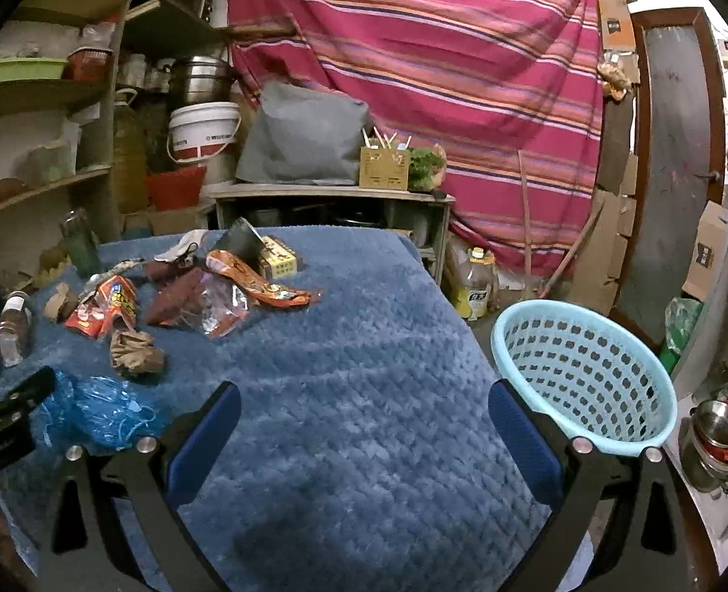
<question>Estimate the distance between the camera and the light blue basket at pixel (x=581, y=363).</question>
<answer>345 millimeters</answer>
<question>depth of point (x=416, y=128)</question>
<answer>1105 millimeters</answer>
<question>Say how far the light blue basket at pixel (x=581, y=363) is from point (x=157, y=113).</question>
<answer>1527 millimeters</answer>
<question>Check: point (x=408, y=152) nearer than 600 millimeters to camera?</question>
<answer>no</answer>
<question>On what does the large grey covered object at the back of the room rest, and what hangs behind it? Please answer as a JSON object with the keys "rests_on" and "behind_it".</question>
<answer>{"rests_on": "shelf unit", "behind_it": "pink striped fabric"}</answer>
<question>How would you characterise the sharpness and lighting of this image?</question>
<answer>Fairly sharp, with moderate indoor lighting.</answer>
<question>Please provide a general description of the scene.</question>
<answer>The photograph shows a cluttered indoor storage area with a table covered by a textured cloth in the foreground. Various wrappers, crumpled items and containers are gathered on the left side of the table, while shelves and a striped hanging fabric are visible behind it. Two gripper fingers extend into the view from the bottom edge.</answer>
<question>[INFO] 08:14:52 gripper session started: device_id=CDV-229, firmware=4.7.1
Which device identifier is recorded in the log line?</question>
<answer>The recorded device identifier is CDV-229.</answer>
